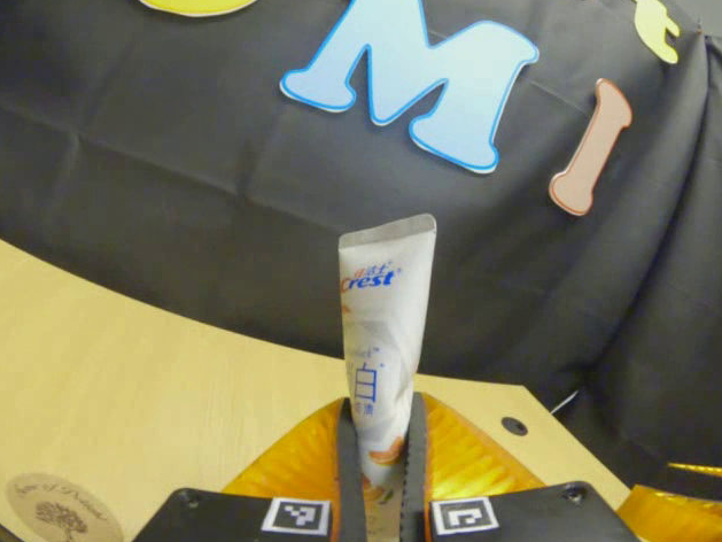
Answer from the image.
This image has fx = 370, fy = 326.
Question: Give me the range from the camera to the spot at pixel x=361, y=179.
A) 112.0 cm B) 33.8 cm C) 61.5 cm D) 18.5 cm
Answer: C) 61.5 cm

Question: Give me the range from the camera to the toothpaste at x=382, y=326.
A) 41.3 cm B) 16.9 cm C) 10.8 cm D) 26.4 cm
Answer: C) 10.8 cm

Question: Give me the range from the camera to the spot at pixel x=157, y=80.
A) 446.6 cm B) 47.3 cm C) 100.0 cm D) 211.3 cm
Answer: B) 47.3 cm

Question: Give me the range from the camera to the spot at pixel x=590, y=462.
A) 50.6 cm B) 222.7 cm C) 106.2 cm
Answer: A) 50.6 cm

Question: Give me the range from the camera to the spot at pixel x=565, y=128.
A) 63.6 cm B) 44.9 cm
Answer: A) 63.6 cm

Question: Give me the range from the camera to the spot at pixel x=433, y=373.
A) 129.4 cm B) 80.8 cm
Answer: B) 80.8 cm

